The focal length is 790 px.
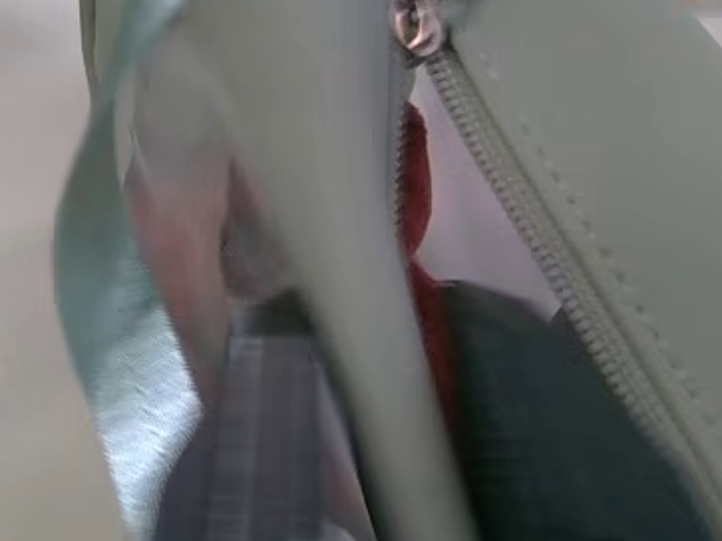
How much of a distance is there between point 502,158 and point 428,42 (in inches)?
0.76

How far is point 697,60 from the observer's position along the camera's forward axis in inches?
3.89

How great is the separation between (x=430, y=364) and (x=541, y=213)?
0.080 feet

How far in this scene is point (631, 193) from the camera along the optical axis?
3.61 inches

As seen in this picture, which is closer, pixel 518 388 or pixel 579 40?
pixel 518 388

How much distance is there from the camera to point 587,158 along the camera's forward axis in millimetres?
94

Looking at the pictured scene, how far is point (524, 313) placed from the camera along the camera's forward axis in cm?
8.3

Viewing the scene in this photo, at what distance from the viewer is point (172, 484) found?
0.202 feet

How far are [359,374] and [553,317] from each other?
0.024m

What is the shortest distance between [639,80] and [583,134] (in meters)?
0.010

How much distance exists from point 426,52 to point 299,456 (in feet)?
0.196

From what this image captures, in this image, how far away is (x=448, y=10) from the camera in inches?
4.06

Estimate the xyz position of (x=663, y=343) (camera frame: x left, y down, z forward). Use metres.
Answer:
(-0.031, 0.008, 0.085)

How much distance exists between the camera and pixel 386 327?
78 mm

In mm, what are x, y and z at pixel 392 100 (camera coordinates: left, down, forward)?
(-4, -21, 96)

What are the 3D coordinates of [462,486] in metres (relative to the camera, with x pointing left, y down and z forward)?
(-0.009, 0.018, 0.068)

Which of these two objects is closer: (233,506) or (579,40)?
(233,506)

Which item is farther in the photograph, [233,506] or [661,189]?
[661,189]

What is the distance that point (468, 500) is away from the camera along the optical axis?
67 mm

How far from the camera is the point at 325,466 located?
62mm
